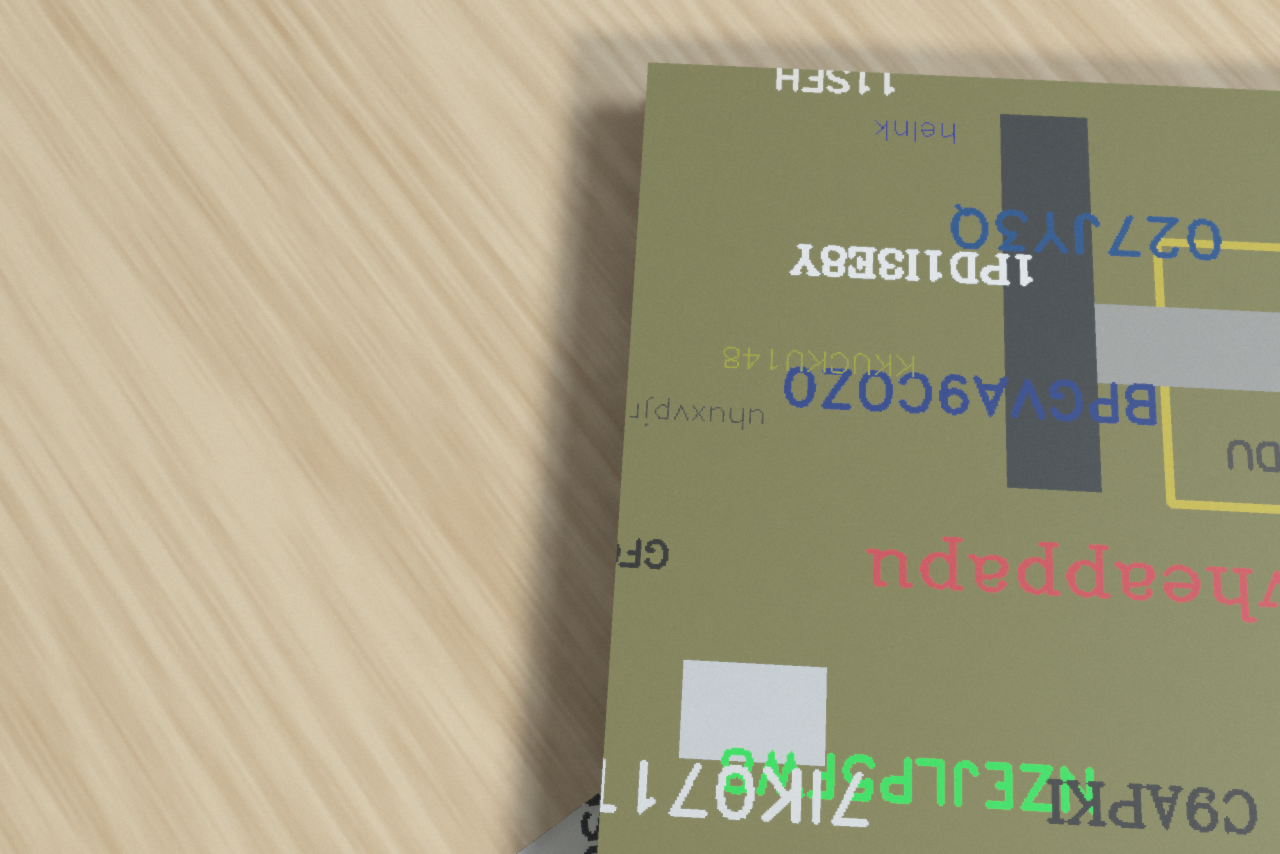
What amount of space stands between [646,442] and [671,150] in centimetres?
5.4

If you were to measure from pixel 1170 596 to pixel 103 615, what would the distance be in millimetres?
172

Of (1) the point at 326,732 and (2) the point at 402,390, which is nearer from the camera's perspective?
(1) the point at 326,732

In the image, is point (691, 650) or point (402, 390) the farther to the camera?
point (402, 390)

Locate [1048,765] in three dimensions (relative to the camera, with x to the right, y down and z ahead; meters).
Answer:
(0.062, 0.051, 0.260)

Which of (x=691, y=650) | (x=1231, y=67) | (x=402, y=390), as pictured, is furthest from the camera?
(x=1231, y=67)

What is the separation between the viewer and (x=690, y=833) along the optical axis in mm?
257

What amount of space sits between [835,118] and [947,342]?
0.046 m

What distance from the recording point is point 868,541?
273mm

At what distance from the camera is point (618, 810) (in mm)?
258

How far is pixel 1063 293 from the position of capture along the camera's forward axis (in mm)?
288

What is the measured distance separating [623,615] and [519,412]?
1.75 inches

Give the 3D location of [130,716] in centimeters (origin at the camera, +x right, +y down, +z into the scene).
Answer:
(-8.2, 4.7, 27.6)

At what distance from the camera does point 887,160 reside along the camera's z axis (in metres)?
0.297

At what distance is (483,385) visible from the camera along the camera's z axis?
0.296 meters

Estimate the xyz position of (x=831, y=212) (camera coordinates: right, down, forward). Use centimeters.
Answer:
(3.3, -3.7, 29.3)

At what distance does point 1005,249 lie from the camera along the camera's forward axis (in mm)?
291

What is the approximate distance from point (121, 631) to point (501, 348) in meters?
0.079

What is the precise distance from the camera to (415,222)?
1.006 ft

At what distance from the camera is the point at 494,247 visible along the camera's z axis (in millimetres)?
305

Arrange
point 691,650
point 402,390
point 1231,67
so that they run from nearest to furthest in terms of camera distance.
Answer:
1. point 691,650
2. point 402,390
3. point 1231,67

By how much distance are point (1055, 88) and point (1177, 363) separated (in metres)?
0.055
